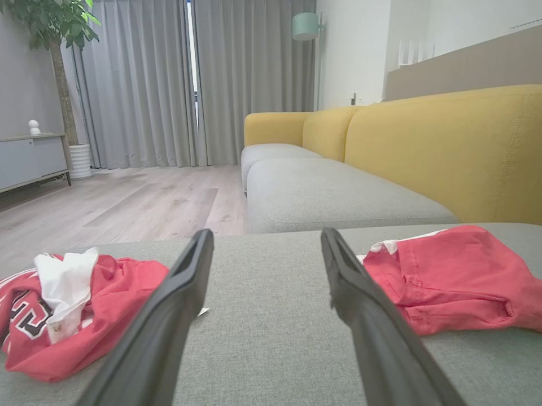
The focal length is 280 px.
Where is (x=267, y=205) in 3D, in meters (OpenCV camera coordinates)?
(-0.011, 0.008, 0.828)

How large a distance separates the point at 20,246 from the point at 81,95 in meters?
2.73

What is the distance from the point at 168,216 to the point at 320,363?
1.68 meters

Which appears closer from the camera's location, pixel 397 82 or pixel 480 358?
pixel 480 358

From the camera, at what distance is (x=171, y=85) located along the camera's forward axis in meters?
3.43

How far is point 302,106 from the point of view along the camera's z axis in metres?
3.67

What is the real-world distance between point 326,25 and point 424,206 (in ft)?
9.71

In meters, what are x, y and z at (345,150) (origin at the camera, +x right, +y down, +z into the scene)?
(0.467, -0.329, 1.753)

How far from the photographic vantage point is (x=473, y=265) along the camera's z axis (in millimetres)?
295

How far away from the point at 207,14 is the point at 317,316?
389.4 centimetres

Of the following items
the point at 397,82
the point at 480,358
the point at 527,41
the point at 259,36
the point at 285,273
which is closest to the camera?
the point at 480,358

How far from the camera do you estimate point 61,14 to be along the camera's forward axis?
244.6 centimetres

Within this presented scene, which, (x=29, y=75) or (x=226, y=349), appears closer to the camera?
(x=226, y=349)

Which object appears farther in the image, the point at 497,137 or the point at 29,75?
the point at 29,75

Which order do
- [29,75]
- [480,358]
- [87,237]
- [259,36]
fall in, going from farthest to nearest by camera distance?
[259,36] → [29,75] → [87,237] → [480,358]

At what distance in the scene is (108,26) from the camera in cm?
319.8

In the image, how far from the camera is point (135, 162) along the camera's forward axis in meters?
3.61

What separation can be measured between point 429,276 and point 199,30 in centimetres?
384.1

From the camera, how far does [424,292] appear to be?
27.6 centimetres

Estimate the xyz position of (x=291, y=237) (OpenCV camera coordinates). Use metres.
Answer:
(0.037, 0.061, 0.490)

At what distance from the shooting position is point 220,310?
294mm

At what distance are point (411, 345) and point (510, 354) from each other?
277 millimetres

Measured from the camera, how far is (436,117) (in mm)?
940
